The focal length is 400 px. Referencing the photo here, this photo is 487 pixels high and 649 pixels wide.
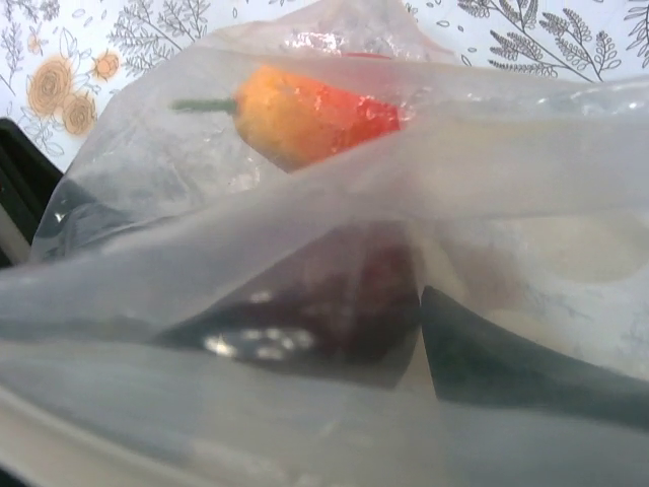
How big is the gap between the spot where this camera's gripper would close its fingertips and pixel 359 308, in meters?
0.039

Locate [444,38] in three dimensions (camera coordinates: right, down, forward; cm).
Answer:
(5.8, -10.1, 19.0)

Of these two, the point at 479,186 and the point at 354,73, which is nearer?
the point at 479,186

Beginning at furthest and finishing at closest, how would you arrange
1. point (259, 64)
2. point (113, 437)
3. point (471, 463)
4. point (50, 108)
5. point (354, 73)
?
point (50, 108), point (259, 64), point (354, 73), point (471, 463), point (113, 437)

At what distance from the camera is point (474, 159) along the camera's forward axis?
6.79 inches

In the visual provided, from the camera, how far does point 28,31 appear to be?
302 mm

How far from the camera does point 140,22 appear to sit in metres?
0.262

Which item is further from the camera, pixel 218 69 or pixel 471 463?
pixel 218 69

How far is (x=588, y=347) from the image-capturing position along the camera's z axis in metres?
0.158

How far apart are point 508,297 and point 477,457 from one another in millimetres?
93

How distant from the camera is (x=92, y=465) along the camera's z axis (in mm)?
68

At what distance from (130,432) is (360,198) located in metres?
0.136

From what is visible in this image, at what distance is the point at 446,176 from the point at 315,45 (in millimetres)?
100

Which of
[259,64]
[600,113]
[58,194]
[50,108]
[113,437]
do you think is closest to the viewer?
[113,437]

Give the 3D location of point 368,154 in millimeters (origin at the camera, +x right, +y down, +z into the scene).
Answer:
(20, -43, 183)

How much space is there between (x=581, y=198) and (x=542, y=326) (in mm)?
55

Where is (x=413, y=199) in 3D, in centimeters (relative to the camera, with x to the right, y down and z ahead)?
(4.0, -2.2, 18.1)

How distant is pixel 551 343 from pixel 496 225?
54 millimetres

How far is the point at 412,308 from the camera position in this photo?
183 millimetres

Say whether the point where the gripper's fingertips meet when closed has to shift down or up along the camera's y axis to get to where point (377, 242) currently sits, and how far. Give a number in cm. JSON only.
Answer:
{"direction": "up", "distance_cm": 2.1}

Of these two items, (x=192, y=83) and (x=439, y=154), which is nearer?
(x=439, y=154)

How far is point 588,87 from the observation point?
16.5cm

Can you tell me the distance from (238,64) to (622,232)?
0.674ft

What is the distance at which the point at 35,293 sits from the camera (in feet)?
0.384

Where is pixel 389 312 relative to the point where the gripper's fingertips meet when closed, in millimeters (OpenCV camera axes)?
(31, 11, 34)

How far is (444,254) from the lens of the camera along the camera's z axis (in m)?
0.181

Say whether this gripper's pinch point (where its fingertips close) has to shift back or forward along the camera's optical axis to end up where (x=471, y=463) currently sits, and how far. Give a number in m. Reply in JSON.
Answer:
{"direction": "back", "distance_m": 0.053}
